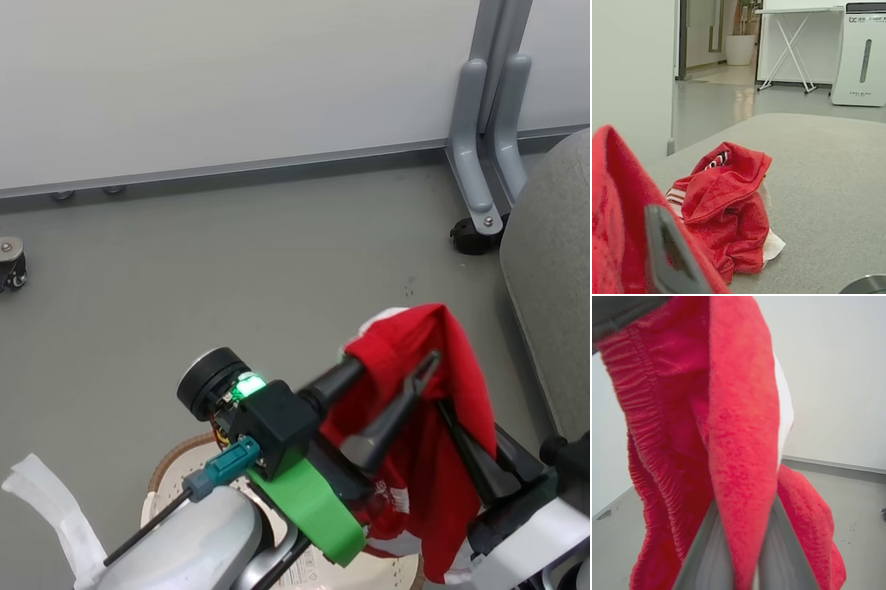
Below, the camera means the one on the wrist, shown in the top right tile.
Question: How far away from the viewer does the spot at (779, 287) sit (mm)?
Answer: 493 millimetres

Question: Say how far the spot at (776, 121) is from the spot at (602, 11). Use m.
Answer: 0.559 metres

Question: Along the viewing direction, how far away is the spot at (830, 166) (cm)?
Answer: 89.2 centimetres

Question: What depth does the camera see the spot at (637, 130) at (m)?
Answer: 1.323 metres

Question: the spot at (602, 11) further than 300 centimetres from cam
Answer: nope

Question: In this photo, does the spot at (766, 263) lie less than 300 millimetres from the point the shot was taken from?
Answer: nope

